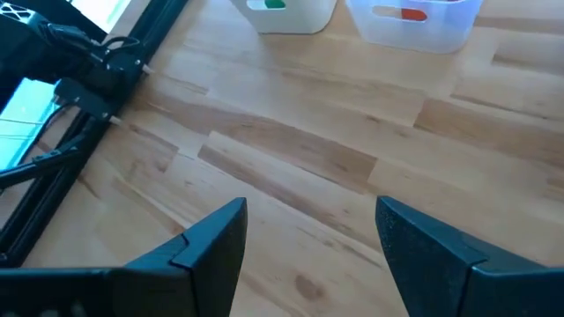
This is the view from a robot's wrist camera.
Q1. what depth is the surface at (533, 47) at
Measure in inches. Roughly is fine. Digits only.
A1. 11

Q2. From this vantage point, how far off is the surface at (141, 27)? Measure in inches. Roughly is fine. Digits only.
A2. 22

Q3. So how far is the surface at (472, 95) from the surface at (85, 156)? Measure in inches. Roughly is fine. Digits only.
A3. 23

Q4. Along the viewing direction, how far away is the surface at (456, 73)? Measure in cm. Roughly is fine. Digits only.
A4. 31

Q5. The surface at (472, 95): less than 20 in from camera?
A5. Yes

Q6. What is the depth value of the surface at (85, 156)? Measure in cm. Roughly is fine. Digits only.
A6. 50

